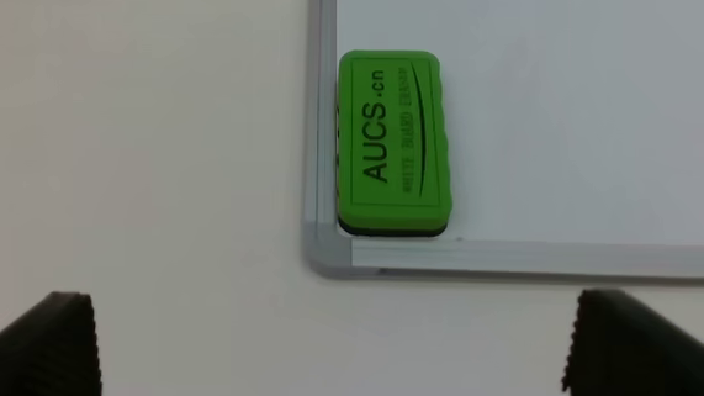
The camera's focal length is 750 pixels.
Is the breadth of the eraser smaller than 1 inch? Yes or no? No.
